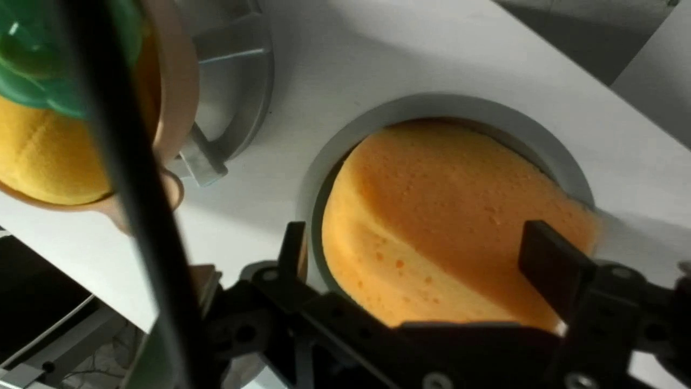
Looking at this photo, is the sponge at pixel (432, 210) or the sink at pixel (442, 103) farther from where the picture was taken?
the sink

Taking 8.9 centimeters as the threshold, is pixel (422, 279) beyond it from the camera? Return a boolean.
true

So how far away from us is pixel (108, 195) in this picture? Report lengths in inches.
6.6 inches

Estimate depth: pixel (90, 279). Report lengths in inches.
11.1 inches

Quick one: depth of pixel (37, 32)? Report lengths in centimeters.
11.0 centimeters

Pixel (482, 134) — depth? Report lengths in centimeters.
20.2 centimeters

